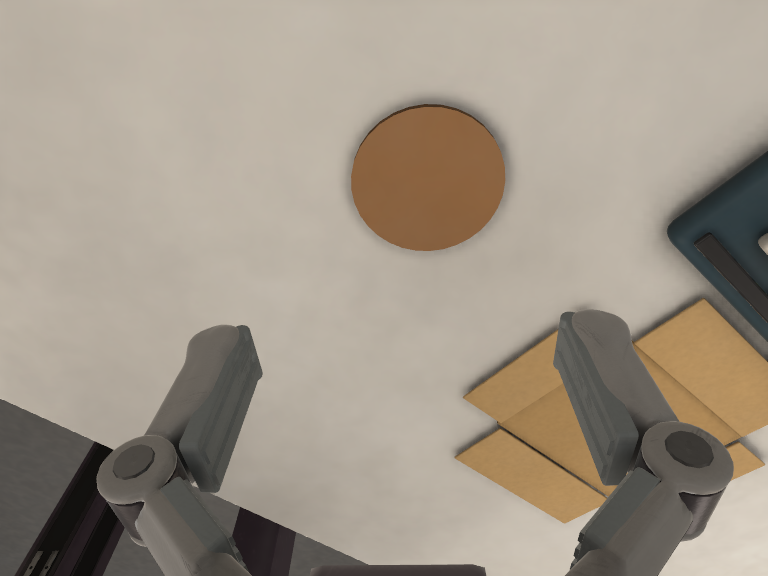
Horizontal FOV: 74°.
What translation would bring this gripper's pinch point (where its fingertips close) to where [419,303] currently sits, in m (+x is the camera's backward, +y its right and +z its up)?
(-0.273, 0.023, 0.001)

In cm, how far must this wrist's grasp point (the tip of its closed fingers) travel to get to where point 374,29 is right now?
22.7

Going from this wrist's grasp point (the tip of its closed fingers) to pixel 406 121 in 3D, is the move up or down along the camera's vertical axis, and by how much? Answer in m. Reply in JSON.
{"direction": "up", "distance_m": 0.113}

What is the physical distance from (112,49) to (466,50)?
204 mm

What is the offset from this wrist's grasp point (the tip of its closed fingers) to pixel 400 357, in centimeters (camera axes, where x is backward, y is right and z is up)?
(-30.7, 0.9, -4.6)

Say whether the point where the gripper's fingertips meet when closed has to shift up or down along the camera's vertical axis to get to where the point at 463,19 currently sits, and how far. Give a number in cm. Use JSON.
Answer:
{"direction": "up", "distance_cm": 16.0}

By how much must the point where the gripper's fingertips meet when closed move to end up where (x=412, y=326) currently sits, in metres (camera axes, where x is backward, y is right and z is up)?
(-0.287, 0.018, -0.018)

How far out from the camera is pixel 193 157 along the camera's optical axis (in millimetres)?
329

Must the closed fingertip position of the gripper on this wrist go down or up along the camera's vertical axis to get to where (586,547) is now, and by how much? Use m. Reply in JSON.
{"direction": "down", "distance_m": 0.025}

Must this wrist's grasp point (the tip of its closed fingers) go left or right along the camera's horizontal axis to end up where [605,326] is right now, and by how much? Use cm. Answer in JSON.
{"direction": "right", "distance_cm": 4.1}

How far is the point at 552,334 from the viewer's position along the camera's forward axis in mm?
399

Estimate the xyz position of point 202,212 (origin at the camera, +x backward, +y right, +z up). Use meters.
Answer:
(-0.352, -0.126, 0.053)

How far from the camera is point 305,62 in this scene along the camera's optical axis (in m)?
0.294

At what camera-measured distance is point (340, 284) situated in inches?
15.14

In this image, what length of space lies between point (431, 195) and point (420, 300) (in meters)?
0.091

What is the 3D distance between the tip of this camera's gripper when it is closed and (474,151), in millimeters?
225

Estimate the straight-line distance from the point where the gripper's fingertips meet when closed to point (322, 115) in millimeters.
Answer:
230

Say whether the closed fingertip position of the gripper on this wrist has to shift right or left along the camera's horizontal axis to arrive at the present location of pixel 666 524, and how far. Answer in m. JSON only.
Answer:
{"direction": "right", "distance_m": 0.037}

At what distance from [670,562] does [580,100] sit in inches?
22.91

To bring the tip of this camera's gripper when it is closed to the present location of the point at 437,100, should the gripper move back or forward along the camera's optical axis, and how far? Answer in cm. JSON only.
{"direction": "forward", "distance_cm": 18.5}
